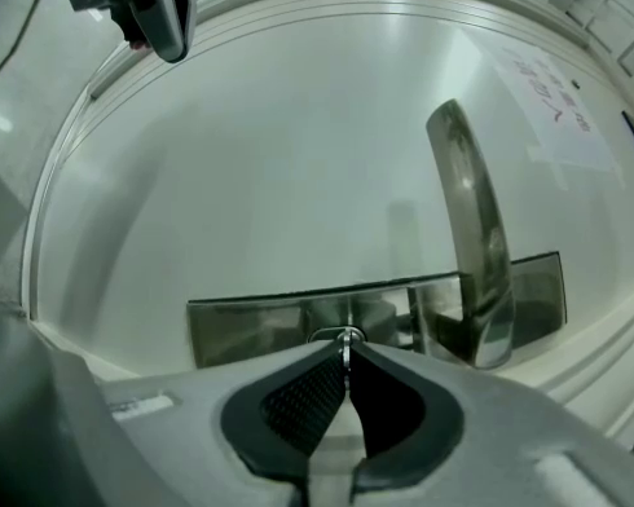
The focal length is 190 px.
**Question:** Say which is nearer to the lens: point (370, 329) or point (318, 177). Reply in plain English.
**Answer:** When point (370, 329) and point (318, 177) are compared by distance to the camera, the closer is point (370, 329).

**Question:** Camera distance of point (232, 285) in millimetres? Reply in plain English.
**Answer:** The camera is separated from point (232, 285) by 153 millimetres.

**Question:** i need the depth for point (404, 181)
Give it in millimetres. Reply in plain English.
**Answer:** In this image, the depth of point (404, 181) is roughly 136 millimetres.

**Question:** Checking: how far is the lock plate at (258, 329) from my camera right now in millimetres? Reply in plain English.
**Answer:** The distance from the camera to the lock plate at (258, 329) comes out to 137 millimetres.

**Question:** Camera-to-point (368, 123) range in millimetres? Reply in plain English.
**Answer:** Point (368, 123) lies at roughly 150 millimetres from the camera.

